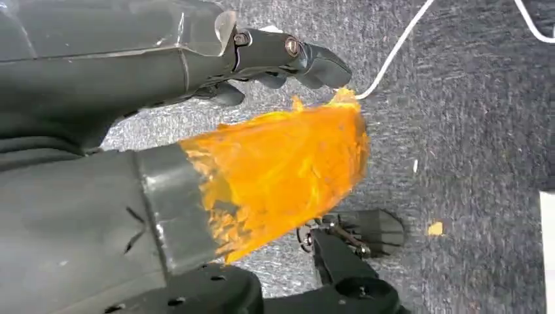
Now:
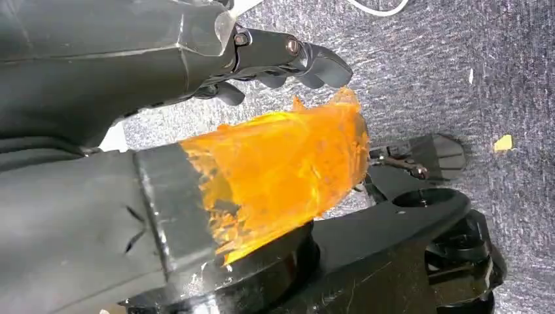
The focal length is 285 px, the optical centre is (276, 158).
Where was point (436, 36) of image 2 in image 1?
[391, 125]
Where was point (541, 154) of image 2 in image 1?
[464, 244]
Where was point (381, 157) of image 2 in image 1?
[332, 224]
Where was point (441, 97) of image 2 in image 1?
[390, 178]
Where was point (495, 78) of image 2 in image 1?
[434, 171]
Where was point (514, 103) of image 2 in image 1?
[446, 196]
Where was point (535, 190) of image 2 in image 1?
[457, 275]
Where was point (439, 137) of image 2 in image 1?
[384, 213]
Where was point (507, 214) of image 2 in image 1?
[434, 293]
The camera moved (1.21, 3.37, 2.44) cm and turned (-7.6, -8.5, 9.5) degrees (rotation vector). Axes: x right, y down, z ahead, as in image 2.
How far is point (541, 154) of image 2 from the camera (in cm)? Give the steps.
In image 1: (464, 244)
Lens distortion: small
Without the rotation = (464, 244) rotated by (7.6, 8.5, -9.5) degrees = (536, 174)
Parallax in y = 174 - 154 = 20 px
Pixels from centre = 174 - 158 = 16 px
Depth = (focal length · move down - pixels from centre · move ahead) / parallax = (285 · 3.37 - 16 · 2.44) / 20 = (960.45 - 39.04) / 20 = 921.41 / 20 = 46.1 cm
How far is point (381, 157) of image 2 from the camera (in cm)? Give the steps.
In image 1: (332, 224)
Lens distortion: small
Without the rotation = (332, 224) rotated by (7.6, 8.5, -9.5) degrees = (383, 173)
Parallax in y = 173 - 157 = 16 px
Pixels from centre = 173 - 158 = 15 px
Depth = (focal length · move down - pixels from centre · move ahead) / parallax = (285 · 3.37 - 15 · 2.44) / 16 = (960.45 - 36.6) / 16 = 923.85 / 16 = 57.7 cm
